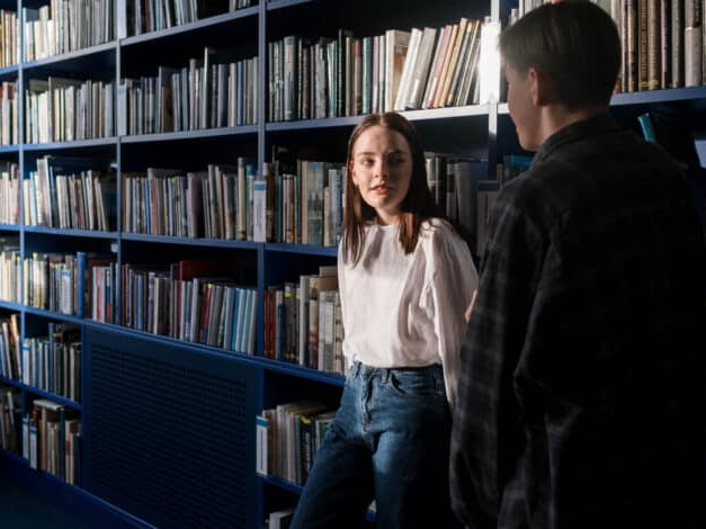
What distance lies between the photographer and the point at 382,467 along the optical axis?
1746mm

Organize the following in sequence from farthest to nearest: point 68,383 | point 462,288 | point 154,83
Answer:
point 68,383 → point 154,83 → point 462,288

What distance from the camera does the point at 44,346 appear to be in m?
3.74

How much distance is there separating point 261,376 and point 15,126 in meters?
2.23

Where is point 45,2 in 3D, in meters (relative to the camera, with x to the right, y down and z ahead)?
(-1.56, -1.33, 3.94)

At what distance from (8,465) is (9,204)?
1.37 metres

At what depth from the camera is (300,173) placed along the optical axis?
244 centimetres

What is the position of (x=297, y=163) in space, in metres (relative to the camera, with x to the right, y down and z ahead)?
(-0.18, -0.32, 2.46)

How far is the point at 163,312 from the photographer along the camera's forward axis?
304cm

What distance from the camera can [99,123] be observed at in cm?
338

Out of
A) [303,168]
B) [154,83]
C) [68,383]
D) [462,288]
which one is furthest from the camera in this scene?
[68,383]

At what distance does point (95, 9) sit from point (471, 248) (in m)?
2.23

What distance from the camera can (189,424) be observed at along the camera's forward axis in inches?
116

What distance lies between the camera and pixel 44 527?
341cm

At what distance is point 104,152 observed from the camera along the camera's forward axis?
3.88m

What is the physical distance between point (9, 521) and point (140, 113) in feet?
6.32

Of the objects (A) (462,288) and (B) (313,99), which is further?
(B) (313,99)

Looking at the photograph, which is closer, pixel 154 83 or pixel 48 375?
pixel 154 83

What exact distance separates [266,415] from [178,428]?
55cm

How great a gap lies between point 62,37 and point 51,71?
39cm

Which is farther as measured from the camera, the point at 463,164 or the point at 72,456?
the point at 72,456

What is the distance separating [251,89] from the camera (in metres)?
2.67

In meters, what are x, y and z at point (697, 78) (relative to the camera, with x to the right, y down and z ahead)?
(0.72, -0.39, 1.60)
